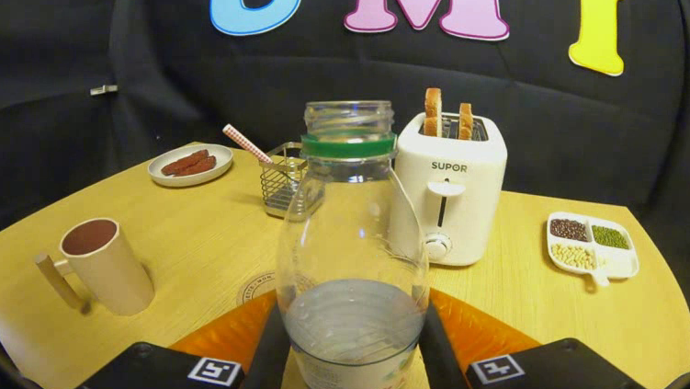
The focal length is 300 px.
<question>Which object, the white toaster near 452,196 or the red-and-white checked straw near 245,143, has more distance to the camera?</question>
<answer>red-and-white checked straw</answer>
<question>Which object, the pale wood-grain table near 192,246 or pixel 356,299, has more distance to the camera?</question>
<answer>pale wood-grain table near 192,246</answer>
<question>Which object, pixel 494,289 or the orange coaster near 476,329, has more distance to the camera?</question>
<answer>pixel 494,289</answer>
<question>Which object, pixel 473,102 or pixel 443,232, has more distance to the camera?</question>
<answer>pixel 473,102</answer>
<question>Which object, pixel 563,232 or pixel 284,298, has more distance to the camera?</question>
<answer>pixel 563,232</answer>
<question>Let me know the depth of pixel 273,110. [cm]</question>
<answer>69</answer>
